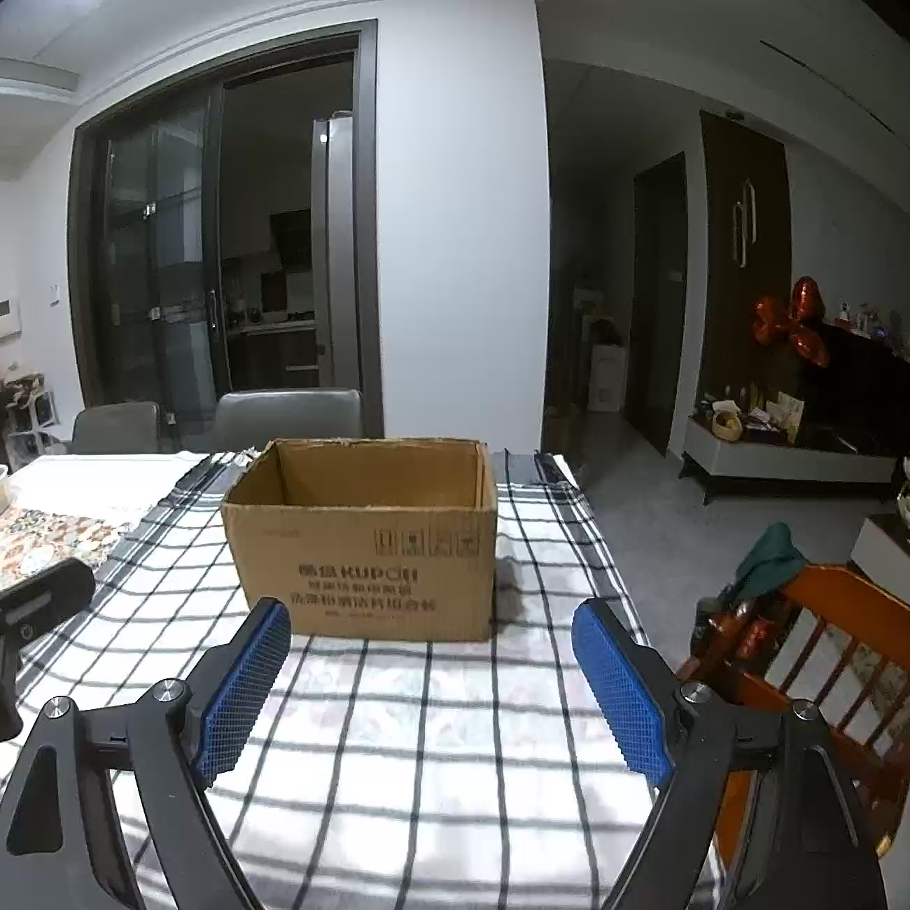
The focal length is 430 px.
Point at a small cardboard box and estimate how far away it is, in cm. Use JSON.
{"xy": [372, 538], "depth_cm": 33.8}
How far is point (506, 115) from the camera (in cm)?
107.5
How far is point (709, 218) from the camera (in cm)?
170.8
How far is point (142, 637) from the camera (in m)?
0.376
